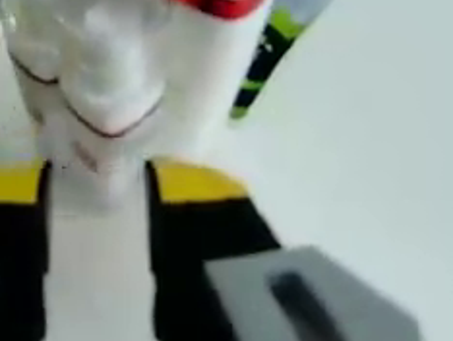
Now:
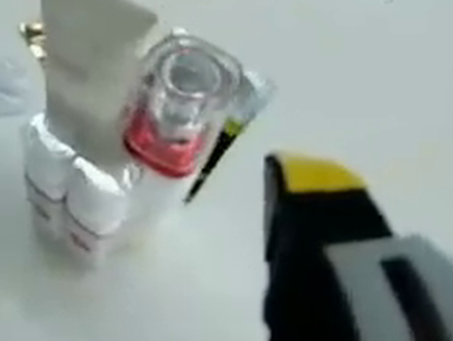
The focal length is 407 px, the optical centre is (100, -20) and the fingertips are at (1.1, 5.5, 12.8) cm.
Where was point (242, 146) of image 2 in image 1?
[299, 53]
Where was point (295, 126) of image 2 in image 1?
[361, 33]
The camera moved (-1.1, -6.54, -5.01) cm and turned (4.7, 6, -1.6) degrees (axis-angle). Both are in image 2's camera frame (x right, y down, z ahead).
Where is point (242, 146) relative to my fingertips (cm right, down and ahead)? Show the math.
Same point in image 1: (299, 53)
Lens distortion: too large to triangulate
Depth ≈ 29.7 cm
Right of the camera ≈ 11.6 cm
Down from the camera ≈ 13.5 cm
Offset = (right, down, depth) − fingertips = (11.6, 13.5, 29.7) − (1.1, 5.5, 12.8) = (10.5, 8.0, 16.9) cm
If I closed now, would that point be between the fingertips? no
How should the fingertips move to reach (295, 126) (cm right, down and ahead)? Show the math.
Same point in image 1: (361, 33)
Lens distortion: too large to triangulate
Depth ≈ 31.1 cm
Right of the camera ≈ 17.0 cm
Down from the camera ≈ 12.9 cm
Offset = (right, down, depth) − fingertips = (17.0, 12.9, 31.1) − (1.1, 5.5, 12.8) = (15.9, 7.4, 18.3) cm
If I closed now, would that point be between the fingertips? no
